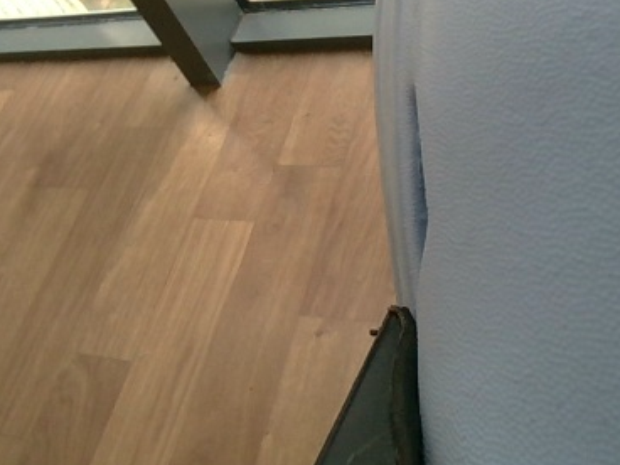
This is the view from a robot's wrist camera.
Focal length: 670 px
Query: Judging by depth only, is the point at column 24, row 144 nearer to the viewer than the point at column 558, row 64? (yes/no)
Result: No.
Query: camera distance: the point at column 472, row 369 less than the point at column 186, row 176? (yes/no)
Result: Yes.
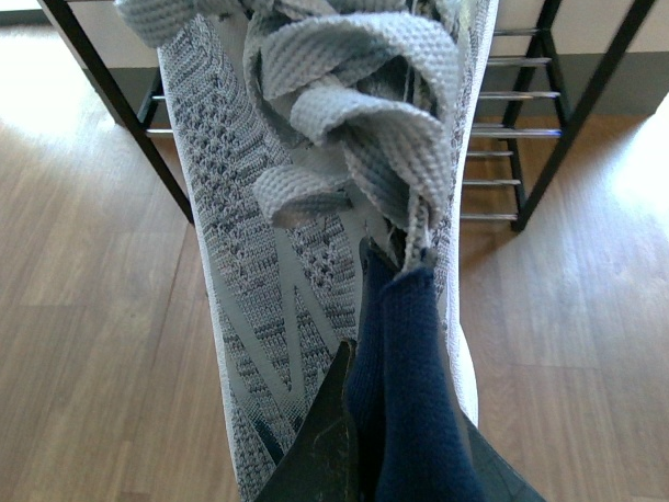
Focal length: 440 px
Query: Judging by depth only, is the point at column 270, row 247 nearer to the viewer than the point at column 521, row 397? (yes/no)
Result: Yes.
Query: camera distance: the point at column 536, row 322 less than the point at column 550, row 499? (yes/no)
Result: No.
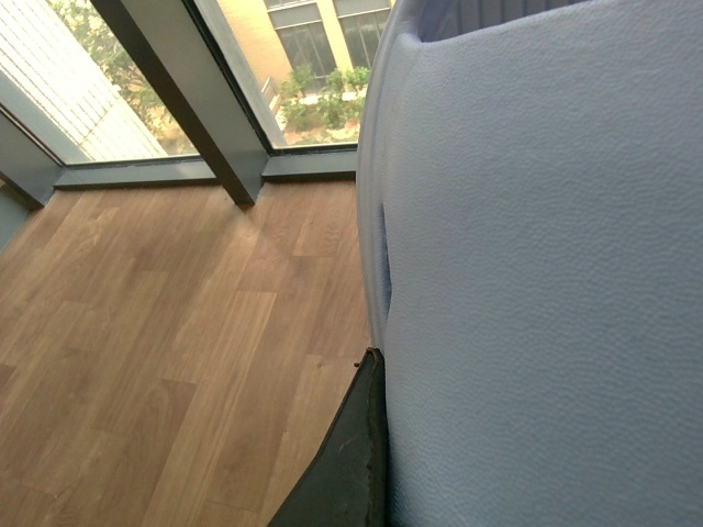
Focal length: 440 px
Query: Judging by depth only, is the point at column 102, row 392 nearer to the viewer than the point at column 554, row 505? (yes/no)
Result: No.
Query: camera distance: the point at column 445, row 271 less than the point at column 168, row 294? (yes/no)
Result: Yes.
